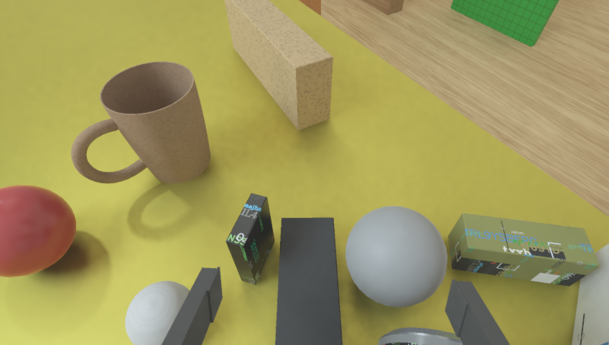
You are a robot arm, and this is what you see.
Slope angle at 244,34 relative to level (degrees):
90
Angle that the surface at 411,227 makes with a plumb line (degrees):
81
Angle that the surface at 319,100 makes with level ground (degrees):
90
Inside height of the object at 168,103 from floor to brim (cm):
8.1
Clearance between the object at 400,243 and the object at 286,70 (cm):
14.4
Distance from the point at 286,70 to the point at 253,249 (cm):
18.2
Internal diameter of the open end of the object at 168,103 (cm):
7.0
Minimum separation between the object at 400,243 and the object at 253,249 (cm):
5.8
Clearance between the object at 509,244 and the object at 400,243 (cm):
1.8
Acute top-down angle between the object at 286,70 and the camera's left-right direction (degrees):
62
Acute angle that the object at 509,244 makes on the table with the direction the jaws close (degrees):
7
